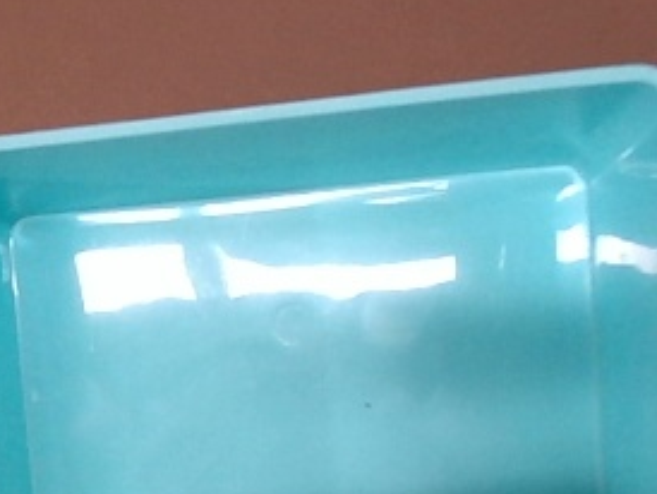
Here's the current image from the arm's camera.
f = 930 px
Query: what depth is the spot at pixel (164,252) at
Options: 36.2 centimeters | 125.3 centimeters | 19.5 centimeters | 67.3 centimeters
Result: 36.2 centimeters
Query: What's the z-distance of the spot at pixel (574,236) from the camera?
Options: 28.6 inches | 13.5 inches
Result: 13.5 inches
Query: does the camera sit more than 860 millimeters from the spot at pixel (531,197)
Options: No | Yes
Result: No
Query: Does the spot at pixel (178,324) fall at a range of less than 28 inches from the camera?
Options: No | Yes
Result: Yes
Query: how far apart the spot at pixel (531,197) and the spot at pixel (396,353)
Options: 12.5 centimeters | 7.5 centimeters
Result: 7.5 centimeters
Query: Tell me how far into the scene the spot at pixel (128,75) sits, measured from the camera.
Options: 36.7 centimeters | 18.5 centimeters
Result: 36.7 centimeters
